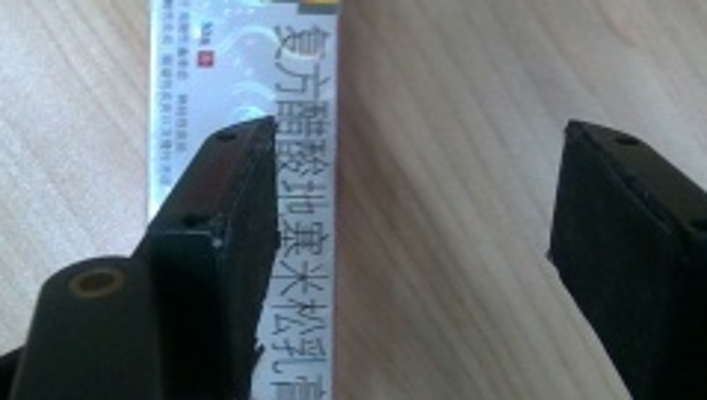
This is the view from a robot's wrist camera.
The surface at <344, 282> — depth? Tell me briefly.
It's 16.3 centimetres away.

Please give distance of the surface at <693, 271> from the surface at <344, 282>. Tell me briefly.
Straight line: 10.1 centimetres.

What is the depth value of the surface at <670, 306>? Tell me briefly.
7.3 centimetres, roughly.

